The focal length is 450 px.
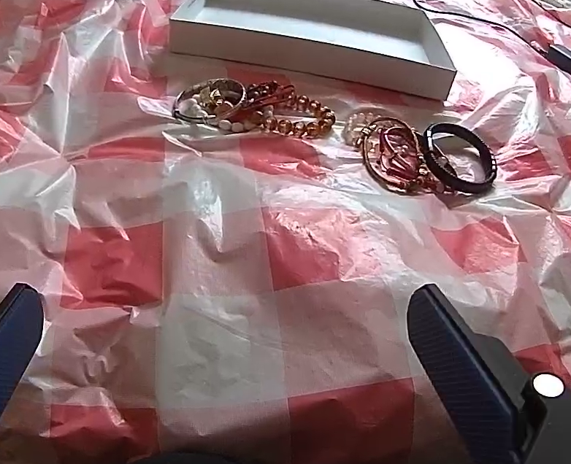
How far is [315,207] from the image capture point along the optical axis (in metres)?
0.257

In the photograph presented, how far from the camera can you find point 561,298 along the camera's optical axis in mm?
251

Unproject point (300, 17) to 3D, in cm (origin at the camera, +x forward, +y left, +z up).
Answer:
(52.0, -2.4, 26.6)

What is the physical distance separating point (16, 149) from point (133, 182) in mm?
86

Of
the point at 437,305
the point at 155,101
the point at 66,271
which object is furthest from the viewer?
the point at 155,101

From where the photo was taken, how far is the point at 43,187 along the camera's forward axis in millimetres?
234

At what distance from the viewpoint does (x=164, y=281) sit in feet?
0.717

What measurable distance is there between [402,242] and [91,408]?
179 mm

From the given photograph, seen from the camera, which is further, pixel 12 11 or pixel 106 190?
pixel 12 11

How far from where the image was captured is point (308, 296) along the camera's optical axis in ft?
0.716

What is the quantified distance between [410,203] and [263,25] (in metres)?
0.313

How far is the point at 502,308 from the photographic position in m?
0.219

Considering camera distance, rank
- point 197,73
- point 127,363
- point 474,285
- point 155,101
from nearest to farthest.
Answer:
point 127,363 < point 474,285 < point 155,101 < point 197,73

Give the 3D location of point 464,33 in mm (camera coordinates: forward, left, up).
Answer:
(543, -255, 260)

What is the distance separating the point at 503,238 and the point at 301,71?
252 mm

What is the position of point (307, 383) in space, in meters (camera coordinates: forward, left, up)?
(0.191, -0.011, -0.067)

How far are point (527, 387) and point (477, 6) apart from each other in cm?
80.8

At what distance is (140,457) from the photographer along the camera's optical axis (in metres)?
0.181

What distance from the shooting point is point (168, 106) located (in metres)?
0.360

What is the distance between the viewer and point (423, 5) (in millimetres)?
657

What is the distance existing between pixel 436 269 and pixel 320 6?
1.385 ft

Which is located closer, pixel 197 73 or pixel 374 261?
pixel 374 261

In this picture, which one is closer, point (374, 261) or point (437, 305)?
point (437, 305)
